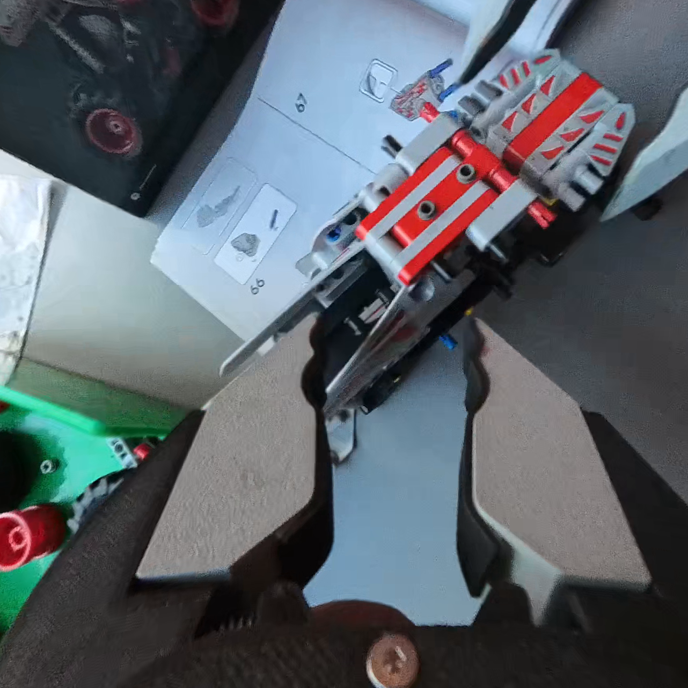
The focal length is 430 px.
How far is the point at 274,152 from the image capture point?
0.828 ft

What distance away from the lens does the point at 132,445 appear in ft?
0.854

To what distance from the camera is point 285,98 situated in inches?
9.69

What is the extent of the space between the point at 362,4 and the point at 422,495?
247 mm

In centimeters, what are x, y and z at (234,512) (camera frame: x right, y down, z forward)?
(-1.8, 2.8, 7.3)

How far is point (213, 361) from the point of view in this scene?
0.258m

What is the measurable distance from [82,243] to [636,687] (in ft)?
1.101

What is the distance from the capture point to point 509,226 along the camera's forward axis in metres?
0.125

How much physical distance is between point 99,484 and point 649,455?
263mm

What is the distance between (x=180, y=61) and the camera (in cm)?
24.4

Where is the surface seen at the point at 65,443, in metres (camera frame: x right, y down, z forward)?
(-0.165, 0.061, 0.282)

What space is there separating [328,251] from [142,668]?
0.122m

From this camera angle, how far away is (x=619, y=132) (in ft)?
0.443

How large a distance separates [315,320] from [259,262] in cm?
13.5

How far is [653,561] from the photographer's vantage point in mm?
58

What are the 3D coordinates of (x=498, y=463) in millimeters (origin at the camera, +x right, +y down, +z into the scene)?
(29, 22, 76)

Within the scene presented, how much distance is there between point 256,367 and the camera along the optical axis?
0.360ft
